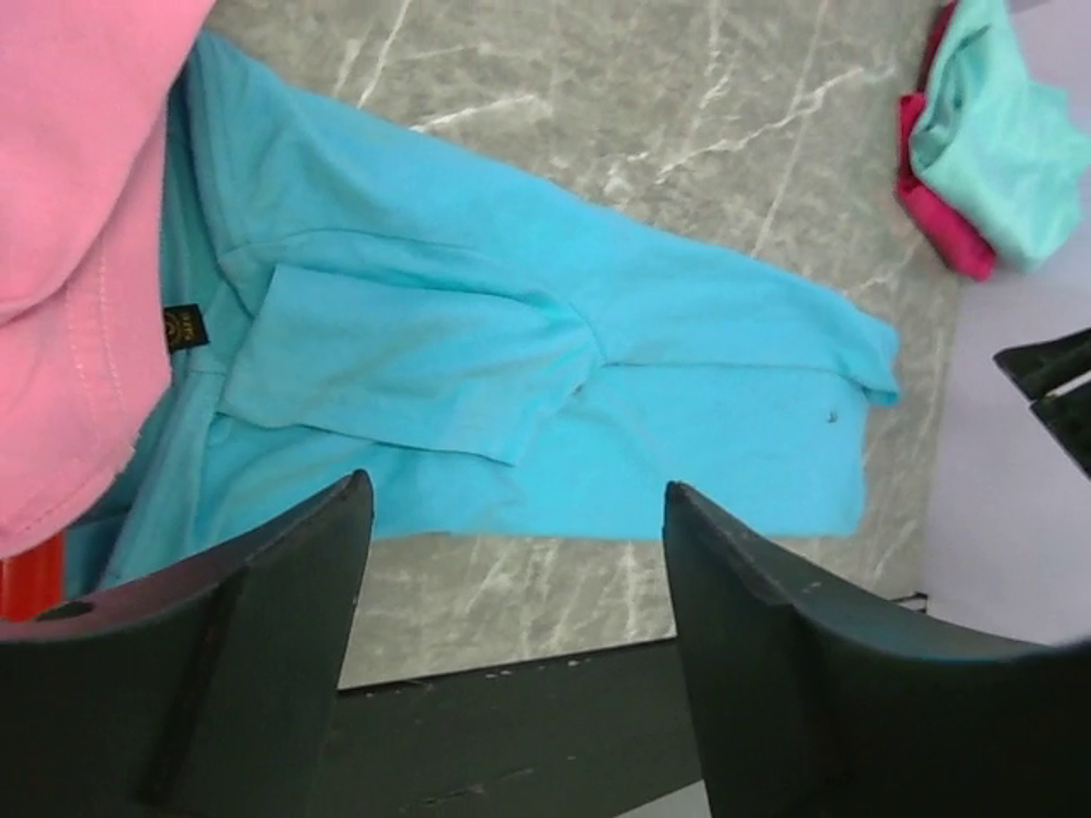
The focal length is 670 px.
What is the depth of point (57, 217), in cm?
16.1
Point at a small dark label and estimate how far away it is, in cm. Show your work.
Position in the image: (183, 322)
Edge pixels: (181, 305), (188, 349)
Size in pixels = sqrt((188 - 181)**2 + (349 - 305)**2) = 45 px
Real size ~ 1.6 cm
Depth = focal length * real size / size in pixels = 670 * 1.6 / 45 = 23.8 cm
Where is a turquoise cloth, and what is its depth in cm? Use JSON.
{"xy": [994, 144], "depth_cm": 63.0}
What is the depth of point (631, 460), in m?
0.43
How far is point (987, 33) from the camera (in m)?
0.61
